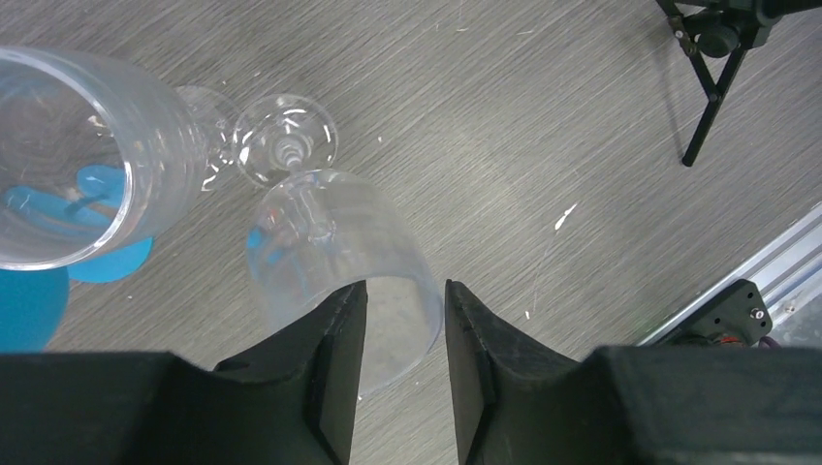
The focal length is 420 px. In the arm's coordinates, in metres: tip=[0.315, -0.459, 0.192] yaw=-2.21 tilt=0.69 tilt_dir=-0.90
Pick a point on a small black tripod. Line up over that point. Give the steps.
Small black tripod: at (726, 29)
Going straight down, the gripper lands at: (358, 213)
Offset right in the picture: about 0.227 m
Offset up in the picture: about 0.122 m
Picture right, in the arm's axes = (cos(yaw), sin(yaw)) = (cos(-2.21), sin(-2.21)) = (-0.597, -0.803)
Picture up, in the arm's axes = (-sin(yaw), cos(yaw)) = (0.803, -0.597)
Move = offset right * picture right + offset up * picture up = 0.227 * (-0.597, -0.803) + 0.122 * (0.803, -0.597) = (-0.038, -0.255) m
Target = tip + move = (0.315, -0.459) + (-0.038, -0.255) = (0.277, -0.714) m
Length of the move = sqrt((-0.038)^2 + (-0.255)^2) = 0.258 m
Lined up before moving (within 0.02 m)? 0.258 >= 0.02, so no
